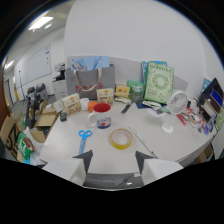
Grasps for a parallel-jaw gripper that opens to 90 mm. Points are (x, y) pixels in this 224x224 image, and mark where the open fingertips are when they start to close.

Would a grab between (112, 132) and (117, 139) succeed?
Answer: Yes

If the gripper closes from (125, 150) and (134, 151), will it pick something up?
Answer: No

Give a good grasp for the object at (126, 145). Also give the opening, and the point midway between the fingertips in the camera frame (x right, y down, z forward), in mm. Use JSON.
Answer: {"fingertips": [[125, 140], [134, 141]], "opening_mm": 34, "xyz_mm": [73, 114, 338]}

